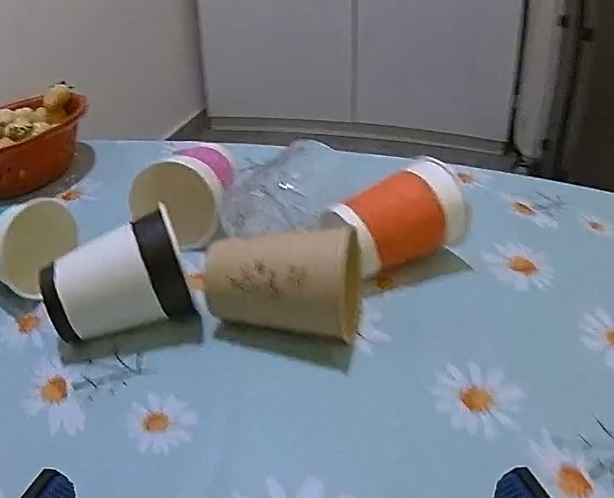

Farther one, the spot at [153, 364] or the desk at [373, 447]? spot at [153, 364]
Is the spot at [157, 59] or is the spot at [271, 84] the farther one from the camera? spot at [271, 84]
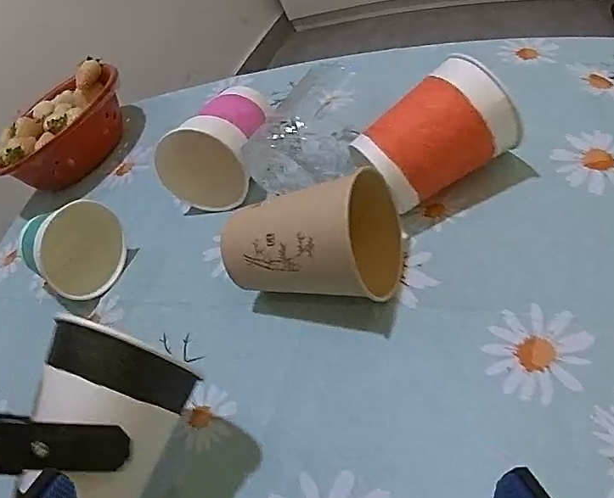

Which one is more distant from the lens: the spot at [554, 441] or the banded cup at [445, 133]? banded cup at [445, 133]
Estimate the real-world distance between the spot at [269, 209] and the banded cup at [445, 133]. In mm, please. 110
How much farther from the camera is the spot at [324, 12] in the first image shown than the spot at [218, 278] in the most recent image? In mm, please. 1178
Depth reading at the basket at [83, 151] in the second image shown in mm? 519
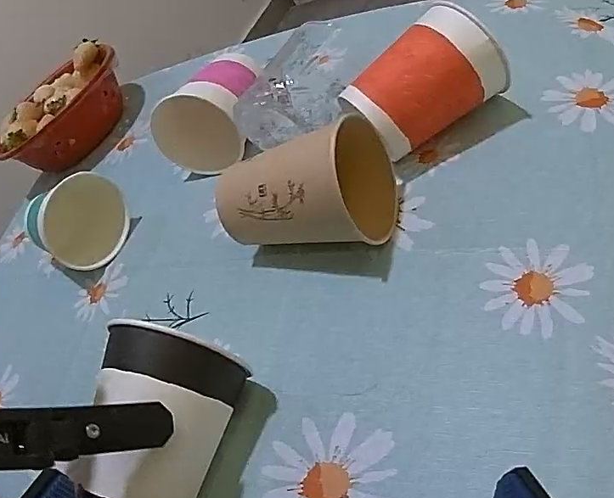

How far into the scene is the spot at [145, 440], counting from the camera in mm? 188
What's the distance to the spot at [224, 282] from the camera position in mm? 326
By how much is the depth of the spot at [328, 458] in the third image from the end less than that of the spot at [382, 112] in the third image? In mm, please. 40
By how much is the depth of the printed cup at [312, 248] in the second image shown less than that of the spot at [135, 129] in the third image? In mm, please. 277
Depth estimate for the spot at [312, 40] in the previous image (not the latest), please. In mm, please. 1659
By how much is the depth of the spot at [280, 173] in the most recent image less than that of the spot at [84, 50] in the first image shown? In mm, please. 846
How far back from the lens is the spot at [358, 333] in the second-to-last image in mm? 279
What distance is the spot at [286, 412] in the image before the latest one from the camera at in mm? 261
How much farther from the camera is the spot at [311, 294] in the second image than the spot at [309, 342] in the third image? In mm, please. 41
